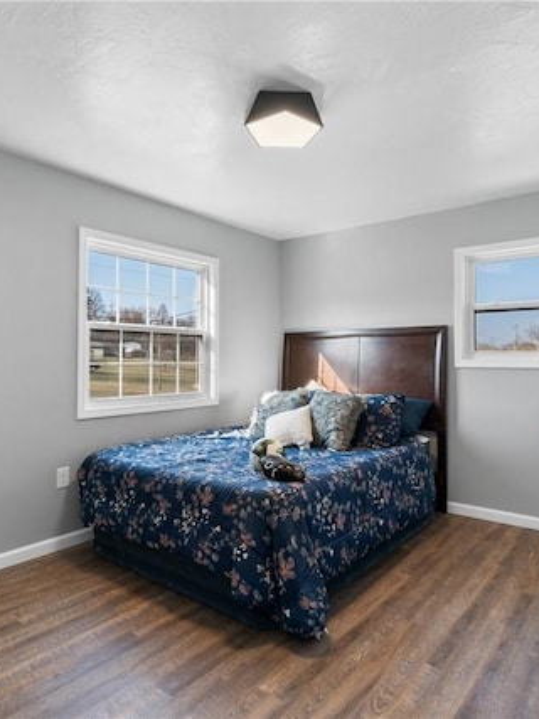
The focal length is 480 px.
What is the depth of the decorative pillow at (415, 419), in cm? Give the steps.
Edges: (409, 397), (409, 436)
Actual size: about 31.6 cm
Size in pixels = 436 - 397 = 39 px
Distance = focal length * actual size / size in pixels = 480 * 31.6 / 39 = 388.9 cm
